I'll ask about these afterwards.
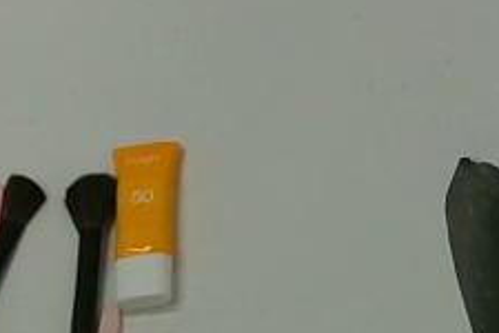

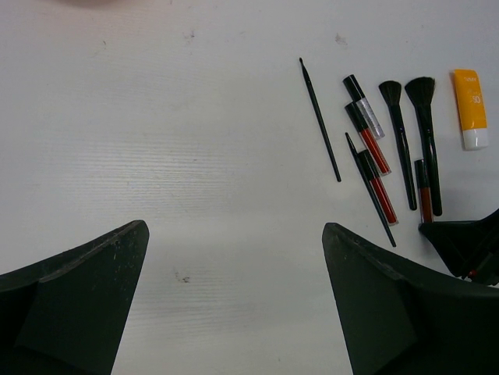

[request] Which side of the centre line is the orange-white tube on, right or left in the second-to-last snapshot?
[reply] left
